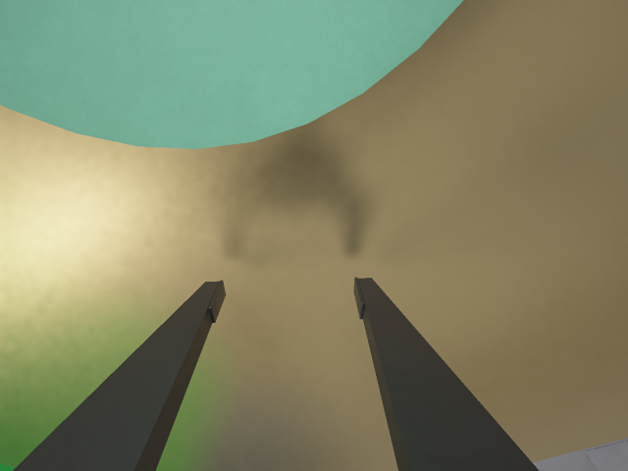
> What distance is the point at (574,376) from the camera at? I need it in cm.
20.1
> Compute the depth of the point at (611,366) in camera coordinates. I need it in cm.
19.6
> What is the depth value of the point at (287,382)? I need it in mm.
196
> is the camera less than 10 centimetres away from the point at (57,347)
No.
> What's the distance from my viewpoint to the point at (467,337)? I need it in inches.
7.0
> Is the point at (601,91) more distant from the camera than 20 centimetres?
No.
